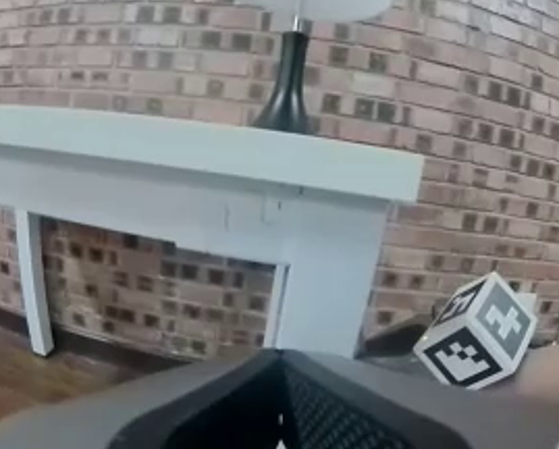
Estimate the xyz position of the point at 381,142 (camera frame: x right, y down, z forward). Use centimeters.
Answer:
(25.6, -20.3, 74.5)

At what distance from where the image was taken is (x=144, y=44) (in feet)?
2.25

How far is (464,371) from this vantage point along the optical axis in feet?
0.79

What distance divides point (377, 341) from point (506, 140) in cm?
71.8

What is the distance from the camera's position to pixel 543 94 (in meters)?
0.70

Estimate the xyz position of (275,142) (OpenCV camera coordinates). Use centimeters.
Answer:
(-0.2, -3.7, 13.8)

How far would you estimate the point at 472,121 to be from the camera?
727mm

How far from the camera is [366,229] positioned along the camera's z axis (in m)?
0.17

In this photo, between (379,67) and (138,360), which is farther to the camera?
(138,360)

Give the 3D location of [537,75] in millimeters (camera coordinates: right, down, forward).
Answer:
(740, -409, 688)

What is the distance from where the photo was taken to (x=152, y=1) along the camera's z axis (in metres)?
0.66

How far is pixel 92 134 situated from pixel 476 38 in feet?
3.05

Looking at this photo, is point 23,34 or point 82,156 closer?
point 82,156

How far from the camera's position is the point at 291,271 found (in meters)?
0.18

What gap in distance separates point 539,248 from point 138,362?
4.256 feet

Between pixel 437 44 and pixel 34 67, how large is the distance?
1.12m

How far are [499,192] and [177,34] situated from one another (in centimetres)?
96.3

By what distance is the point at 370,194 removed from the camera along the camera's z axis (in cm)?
14.2

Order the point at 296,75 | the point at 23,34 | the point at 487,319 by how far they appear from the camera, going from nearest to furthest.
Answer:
1. the point at 487,319
2. the point at 296,75
3. the point at 23,34

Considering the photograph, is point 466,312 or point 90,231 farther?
point 90,231

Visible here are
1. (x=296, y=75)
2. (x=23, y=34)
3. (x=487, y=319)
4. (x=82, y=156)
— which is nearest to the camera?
(x=82, y=156)

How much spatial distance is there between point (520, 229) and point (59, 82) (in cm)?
139.1

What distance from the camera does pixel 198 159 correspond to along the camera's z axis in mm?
140
